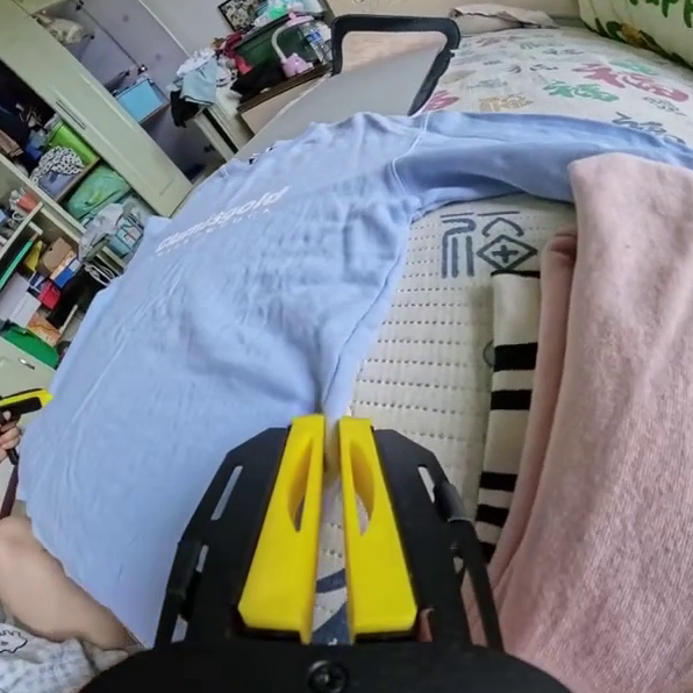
i need the depth for the surface at (448, 347)
(in cm) No need to be exact.
18 cm
Does the camera see the surface at (388, 530) from a shorter distance than the surface at (104, 556)?
Yes
How far away does the surface at (304, 404) sit from the point where this was shot (cm)? No need to be exact.
18 cm
distance from the surface at (448, 347) to the surface at (388, 530) (cm)? No need to be exact.
13 cm
